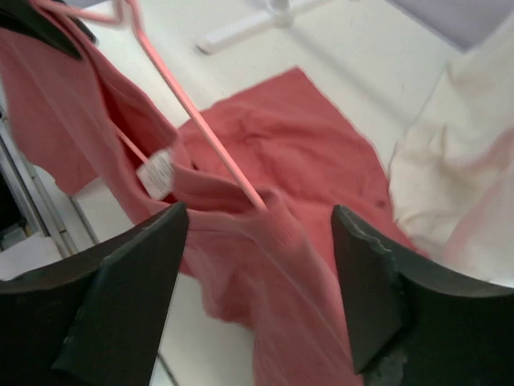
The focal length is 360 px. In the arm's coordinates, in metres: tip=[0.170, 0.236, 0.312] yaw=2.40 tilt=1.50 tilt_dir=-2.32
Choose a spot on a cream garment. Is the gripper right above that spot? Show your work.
Cream garment: pixel (478, 162)
Going straight down, the gripper lands at: (256, 341)
Offset right in the picture ≈ 0.211 m
Offset up in the picture ≈ 0.135 m
Picture right, in the arm's axes = (cos(yaw), sin(yaw)) = (cos(2.40), sin(2.40)) = (-0.737, 0.675)
Picture up, in the arm's axes = (-sin(yaw), cos(yaw)) = (-0.675, -0.737)
Move = offset right × picture right + offset up × picture up = 0.211 × (-0.737, 0.675) + 0.135 × (-0.675, -0.737) = (-0.247, 0.043) m
Target = tip + move = (0.170, 0.236) + (-0.247, 0.043) = (-0.077, 0.279) m
Length of the move = √((-0.247)² + 0.043²) = 0.251 m
Lined up (within 0.02 m)? 0.251 ≥ 0.02, so no
